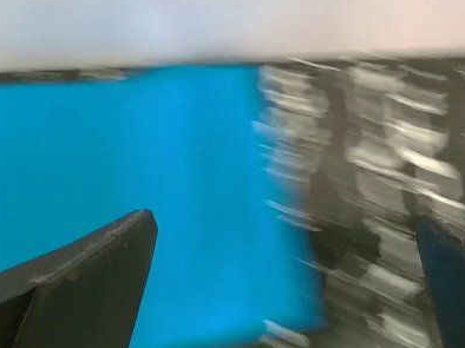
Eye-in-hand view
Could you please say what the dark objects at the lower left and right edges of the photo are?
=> They appear to be the fingers of the gripper.
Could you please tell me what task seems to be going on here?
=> Possibly handling a cloth-like item
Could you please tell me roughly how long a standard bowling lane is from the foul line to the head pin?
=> About 18 metres (60 feet)
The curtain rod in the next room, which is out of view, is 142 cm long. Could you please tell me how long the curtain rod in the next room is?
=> The curtain rod in the next room is 142 cm long.
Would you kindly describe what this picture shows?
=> A blurry close-up shows a bright blue, cloth-like item beside a dark surface with a pale grey pattern, with a whitish area along the top and dark gripper fingers at the lower edges.
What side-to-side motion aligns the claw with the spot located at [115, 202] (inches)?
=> 5.2 in left.
